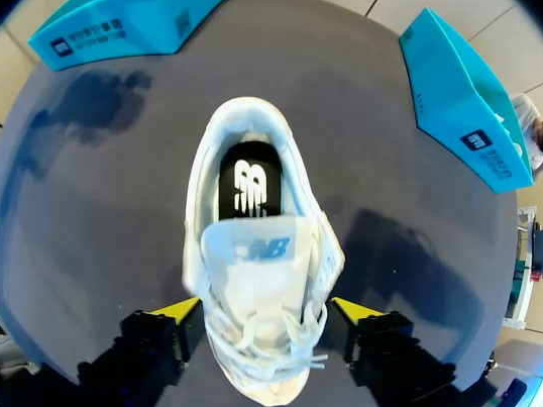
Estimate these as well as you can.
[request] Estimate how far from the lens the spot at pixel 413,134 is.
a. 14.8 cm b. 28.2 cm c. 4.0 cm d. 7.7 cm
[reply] b
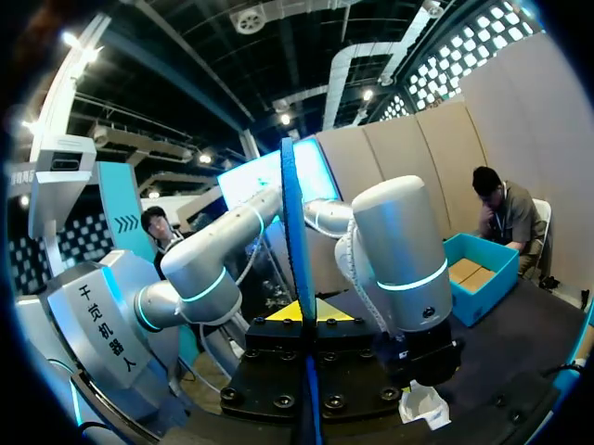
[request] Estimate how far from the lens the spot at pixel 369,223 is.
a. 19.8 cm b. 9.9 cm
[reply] a
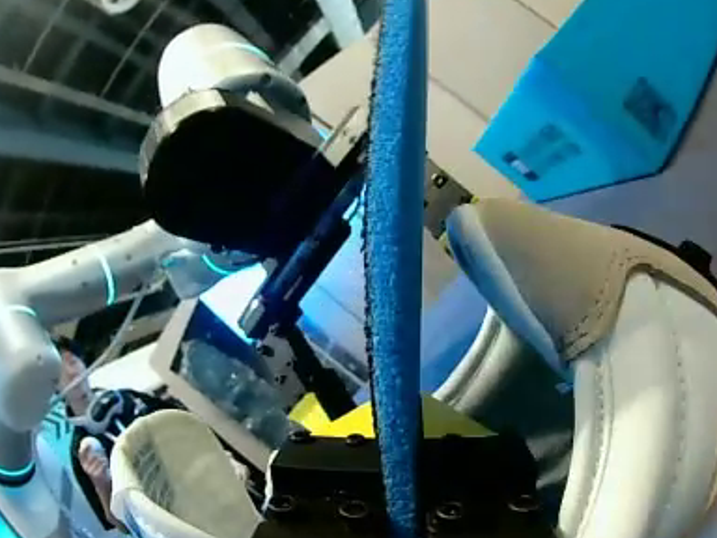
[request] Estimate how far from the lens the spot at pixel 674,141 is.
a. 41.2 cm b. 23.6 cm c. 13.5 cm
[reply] b
